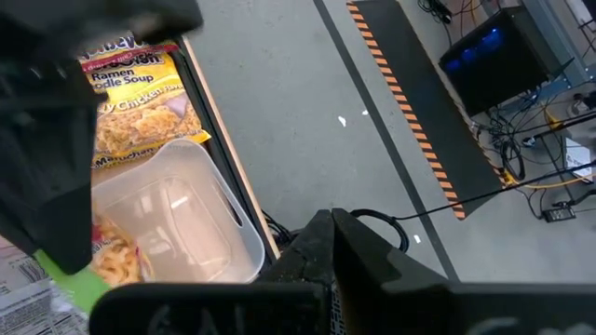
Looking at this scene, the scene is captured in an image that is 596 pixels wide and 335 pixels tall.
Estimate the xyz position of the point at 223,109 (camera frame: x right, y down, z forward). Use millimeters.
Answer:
(-322, -263, 1294)

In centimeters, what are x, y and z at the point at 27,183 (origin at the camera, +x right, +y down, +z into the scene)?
(-10.1, 0.5, 11.1)

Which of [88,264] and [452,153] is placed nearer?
[88,264]

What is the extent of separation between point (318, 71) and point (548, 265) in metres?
1.915

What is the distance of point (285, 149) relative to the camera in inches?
53.70

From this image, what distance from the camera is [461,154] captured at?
1.871 m

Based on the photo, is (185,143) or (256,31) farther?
(256,31)

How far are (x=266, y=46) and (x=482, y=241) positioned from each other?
63.74 inches

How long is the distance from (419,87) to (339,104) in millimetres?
658

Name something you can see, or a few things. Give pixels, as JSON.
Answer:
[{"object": "clear tub", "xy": [177, 223]}]

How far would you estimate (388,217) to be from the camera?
1135 mm

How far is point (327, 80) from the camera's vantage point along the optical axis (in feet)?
5.230

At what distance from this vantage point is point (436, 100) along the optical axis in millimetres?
1924

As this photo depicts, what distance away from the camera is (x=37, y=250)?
0.405ft

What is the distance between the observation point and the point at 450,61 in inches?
79.38

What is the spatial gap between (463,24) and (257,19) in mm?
1663

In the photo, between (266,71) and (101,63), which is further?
(266,71)

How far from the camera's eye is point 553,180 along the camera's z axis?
215.7 centimetres
